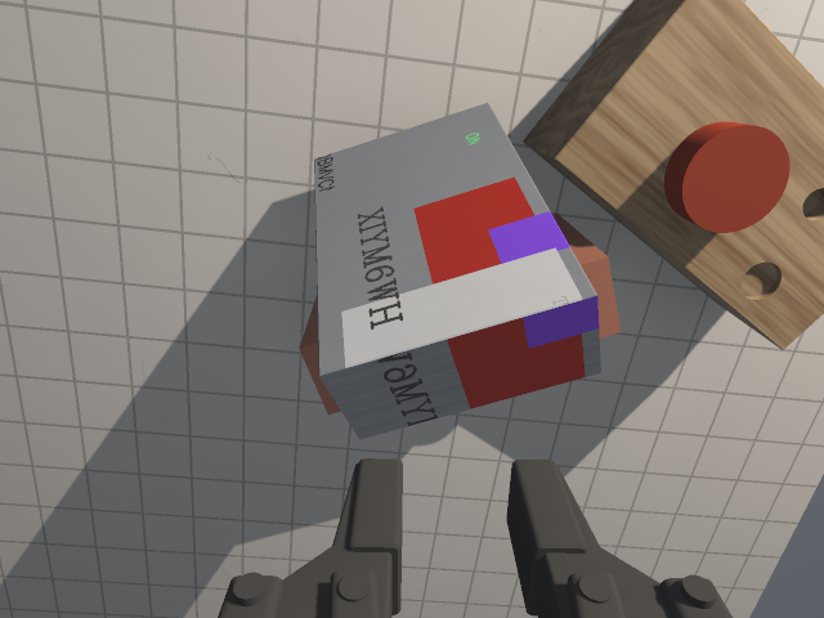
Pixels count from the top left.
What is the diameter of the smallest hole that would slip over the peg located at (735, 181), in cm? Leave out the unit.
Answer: 4
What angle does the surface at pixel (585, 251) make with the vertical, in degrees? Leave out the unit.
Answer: 0
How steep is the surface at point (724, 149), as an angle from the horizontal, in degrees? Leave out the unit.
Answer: 0
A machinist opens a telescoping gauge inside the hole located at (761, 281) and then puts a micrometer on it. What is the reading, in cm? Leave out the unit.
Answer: 2
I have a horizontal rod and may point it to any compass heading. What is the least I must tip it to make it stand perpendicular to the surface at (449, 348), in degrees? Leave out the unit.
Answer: 69
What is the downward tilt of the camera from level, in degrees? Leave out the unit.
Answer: 67
